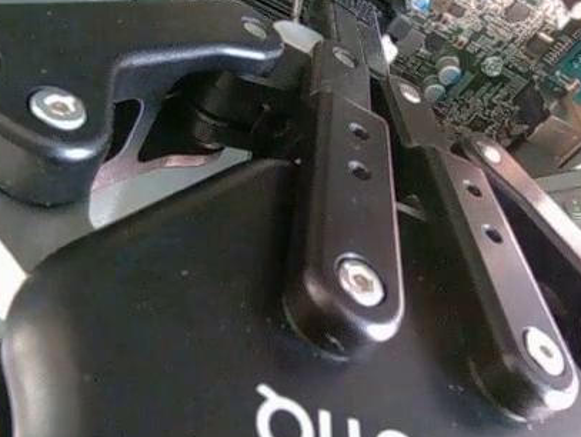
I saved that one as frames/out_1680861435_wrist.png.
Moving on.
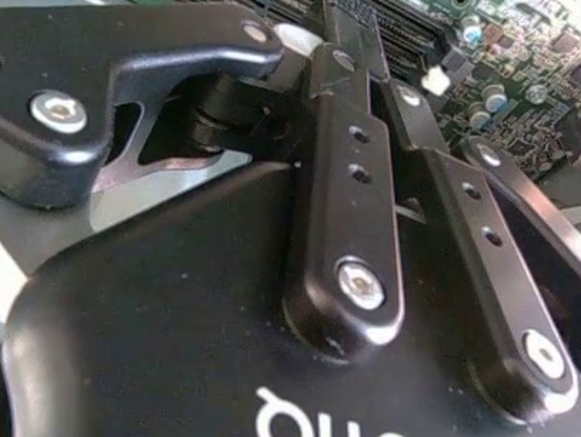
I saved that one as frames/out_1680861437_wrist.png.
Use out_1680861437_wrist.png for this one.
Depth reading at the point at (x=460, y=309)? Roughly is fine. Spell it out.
Three inches

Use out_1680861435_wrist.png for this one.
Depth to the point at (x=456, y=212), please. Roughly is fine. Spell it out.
Three inches

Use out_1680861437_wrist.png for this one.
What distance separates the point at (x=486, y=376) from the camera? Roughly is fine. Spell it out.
Three inches

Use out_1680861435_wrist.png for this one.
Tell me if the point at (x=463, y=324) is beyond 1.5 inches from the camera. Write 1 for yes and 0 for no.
1

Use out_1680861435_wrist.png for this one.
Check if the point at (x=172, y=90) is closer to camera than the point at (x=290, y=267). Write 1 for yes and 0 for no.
0

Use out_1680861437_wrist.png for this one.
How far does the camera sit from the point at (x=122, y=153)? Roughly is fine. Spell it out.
Four inches

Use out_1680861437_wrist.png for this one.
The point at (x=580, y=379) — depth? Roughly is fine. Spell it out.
Three inches

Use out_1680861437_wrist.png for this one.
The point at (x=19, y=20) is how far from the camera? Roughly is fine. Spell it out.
Three inches

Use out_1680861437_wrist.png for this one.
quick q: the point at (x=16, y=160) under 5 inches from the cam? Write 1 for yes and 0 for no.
1

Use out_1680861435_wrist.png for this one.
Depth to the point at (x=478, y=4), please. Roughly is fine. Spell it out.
Eight inches

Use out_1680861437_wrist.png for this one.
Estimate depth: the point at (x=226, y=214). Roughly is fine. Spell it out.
Three inches

